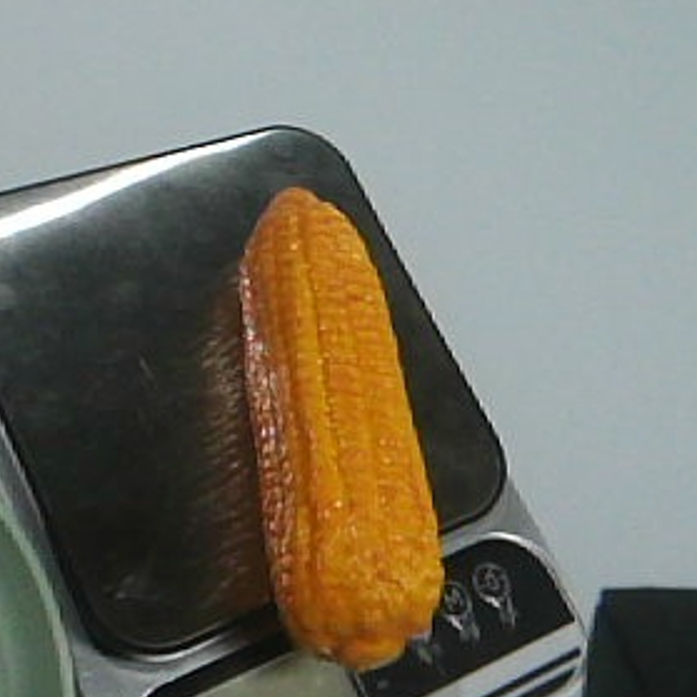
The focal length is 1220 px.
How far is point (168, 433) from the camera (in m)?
0.334
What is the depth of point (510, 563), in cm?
36.6
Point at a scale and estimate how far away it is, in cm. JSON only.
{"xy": [91, 343], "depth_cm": 33.6}
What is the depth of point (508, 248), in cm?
44.6
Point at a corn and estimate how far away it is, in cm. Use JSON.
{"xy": [346, 498], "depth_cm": 30.0}
